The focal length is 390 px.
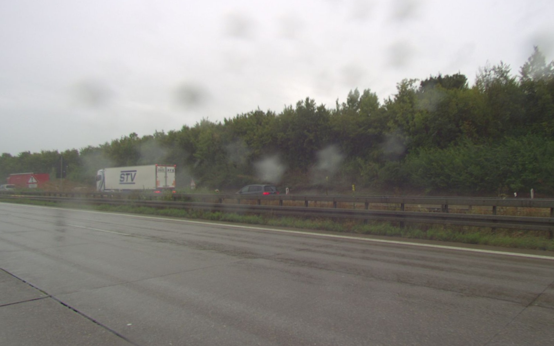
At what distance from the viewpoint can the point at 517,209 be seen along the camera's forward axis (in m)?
10.2

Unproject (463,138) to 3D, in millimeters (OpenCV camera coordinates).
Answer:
(17978, -3221, 36505)

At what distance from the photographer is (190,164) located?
225 ft

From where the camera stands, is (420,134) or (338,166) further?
(338,166)

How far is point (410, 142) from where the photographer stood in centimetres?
3979

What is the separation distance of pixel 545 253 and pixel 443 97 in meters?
31.3

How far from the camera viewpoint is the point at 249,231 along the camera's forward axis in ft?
43.4

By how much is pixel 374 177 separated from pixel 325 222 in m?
30.2

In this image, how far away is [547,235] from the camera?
9349 mm

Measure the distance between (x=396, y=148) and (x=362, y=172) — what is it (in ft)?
14.7

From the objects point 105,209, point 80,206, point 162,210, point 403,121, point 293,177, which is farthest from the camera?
point 293,177

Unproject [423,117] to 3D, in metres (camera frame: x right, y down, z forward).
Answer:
(14.87, -5.45, 38.68)

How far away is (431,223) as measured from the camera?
11.6 meters

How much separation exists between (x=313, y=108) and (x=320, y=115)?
1.37m

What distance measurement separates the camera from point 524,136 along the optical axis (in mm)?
31605

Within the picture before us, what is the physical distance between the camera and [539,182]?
29.4m

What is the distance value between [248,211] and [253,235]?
473 cm

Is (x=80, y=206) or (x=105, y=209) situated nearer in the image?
(x=105, y=209)

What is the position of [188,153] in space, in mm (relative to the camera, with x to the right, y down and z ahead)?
(-15309, -3325, 69242)

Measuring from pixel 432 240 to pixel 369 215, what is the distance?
7.73 feet

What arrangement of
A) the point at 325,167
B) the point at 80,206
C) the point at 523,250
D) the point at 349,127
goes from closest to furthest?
the point at 523,250
the point at 80,206
the point at 349,127
the point at 325,167

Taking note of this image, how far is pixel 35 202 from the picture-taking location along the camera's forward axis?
35.6 metres
